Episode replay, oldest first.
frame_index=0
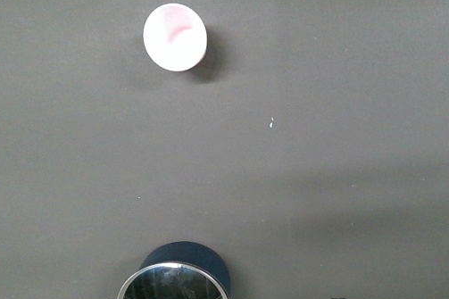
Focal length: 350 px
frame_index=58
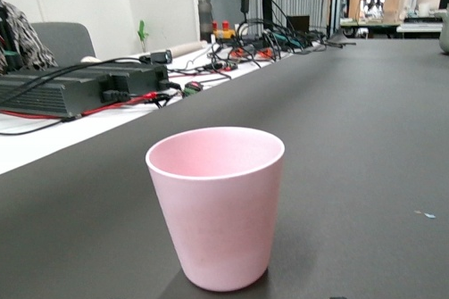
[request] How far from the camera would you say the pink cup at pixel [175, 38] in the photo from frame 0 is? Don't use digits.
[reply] Four hundred sixty-eight millimetres
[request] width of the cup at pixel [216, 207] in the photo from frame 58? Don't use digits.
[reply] Sixty-three millimetres
